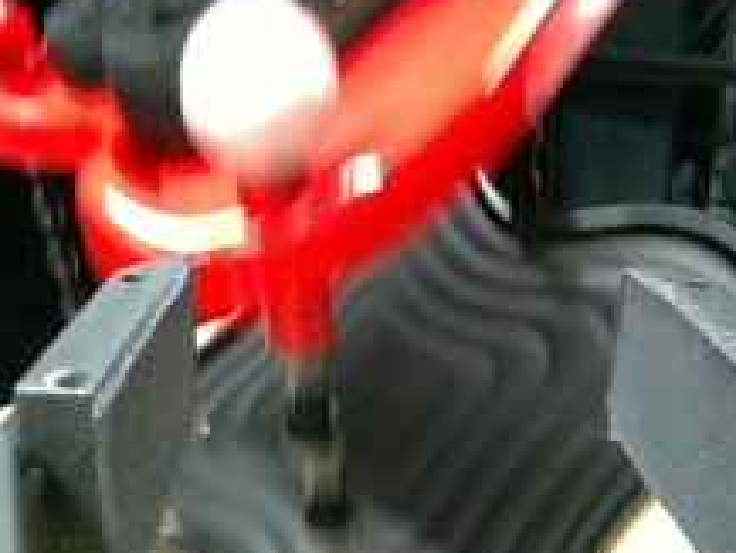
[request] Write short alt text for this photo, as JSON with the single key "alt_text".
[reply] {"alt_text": "Blurry close-up of a glossy red object with a pale round ball, seen between two grey gripper jaws over a dark ridged surface"}
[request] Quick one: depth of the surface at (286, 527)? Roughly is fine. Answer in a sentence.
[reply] Its depth is about 334 mm.
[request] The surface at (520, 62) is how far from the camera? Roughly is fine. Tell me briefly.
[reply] Looks like 169 mm.
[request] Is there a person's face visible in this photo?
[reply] No
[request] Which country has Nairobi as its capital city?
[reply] Kenya
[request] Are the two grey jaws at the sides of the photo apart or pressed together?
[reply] Apart
